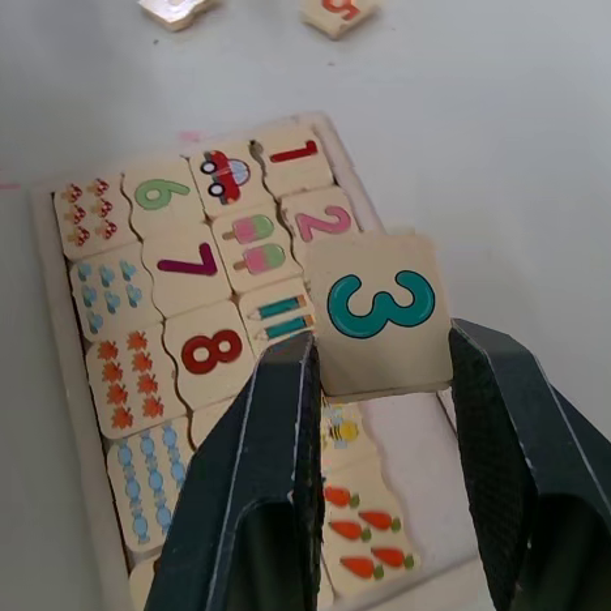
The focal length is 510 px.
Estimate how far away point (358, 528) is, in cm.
16.0
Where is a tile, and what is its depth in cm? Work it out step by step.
Position in the image: (205, 338)
Endpoints: (178, 366), (249, 342)
Size in pixels = sqrt((249 - 178)^2 + (366 - 342)^2) = 75 px
True size ≈ 2.6 cm
Distance from the camera = focal length * true size / size in pixels = 510 * 2.6 / 75 = 17.7 cm
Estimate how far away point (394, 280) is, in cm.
10.2
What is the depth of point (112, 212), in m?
0.203
